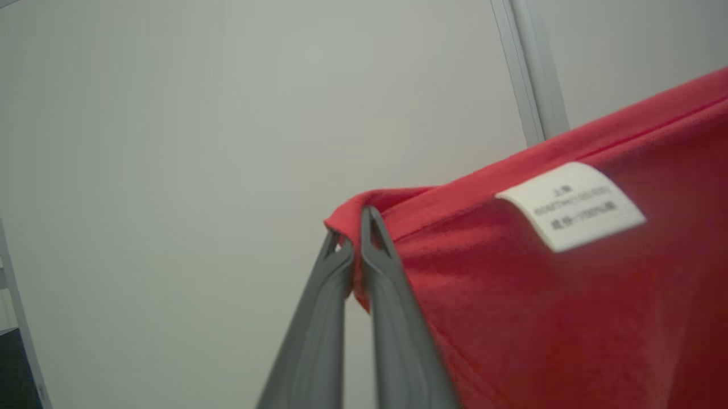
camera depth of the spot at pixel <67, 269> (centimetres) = 43.2
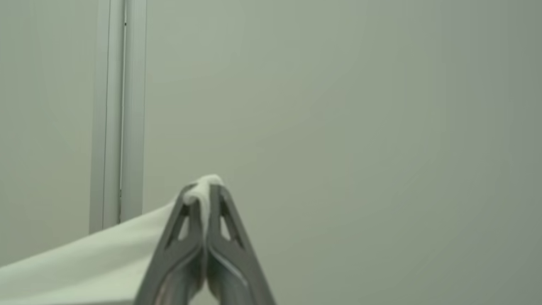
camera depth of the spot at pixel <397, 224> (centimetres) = 46.4
